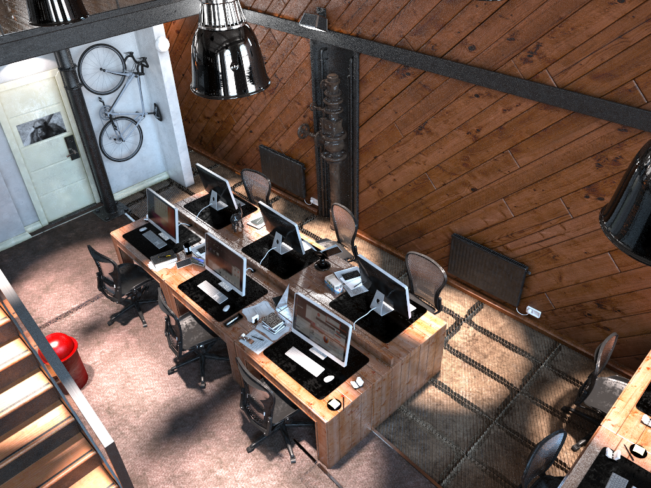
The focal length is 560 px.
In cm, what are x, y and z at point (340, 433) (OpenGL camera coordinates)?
(14, -175, -521)

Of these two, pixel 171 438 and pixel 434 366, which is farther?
pixel 434 366

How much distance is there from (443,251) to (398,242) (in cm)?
76

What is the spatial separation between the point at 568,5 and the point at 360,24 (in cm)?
247

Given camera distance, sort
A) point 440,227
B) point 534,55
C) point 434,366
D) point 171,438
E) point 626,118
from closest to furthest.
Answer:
point 626,118 < point 534,55 < point 171,438 < point 434,366 < point 440,227

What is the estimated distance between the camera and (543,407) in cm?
587

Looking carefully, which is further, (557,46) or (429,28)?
(429,28)

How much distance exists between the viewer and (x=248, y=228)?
7.35m

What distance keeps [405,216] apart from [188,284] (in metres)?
2.97

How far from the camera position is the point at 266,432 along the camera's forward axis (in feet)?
17.1

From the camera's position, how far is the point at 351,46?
6.80 m

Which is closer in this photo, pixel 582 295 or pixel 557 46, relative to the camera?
pixel 557 46

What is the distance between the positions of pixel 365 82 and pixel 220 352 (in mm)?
3711

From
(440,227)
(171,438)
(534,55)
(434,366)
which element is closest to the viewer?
(534,55)

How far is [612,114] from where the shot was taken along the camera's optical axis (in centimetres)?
500

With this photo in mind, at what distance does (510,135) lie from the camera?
5871 mm

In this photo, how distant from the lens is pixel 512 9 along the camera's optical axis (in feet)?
17.2

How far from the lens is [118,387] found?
20.5 feet

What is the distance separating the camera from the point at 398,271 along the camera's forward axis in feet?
25.3

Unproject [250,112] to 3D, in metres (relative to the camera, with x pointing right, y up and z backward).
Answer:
(-1.20, 2.10, -9.00)

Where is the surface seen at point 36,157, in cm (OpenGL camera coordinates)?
(-429, 128, -836)

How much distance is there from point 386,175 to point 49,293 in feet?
15.7

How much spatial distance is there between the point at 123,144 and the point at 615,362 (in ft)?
25.1
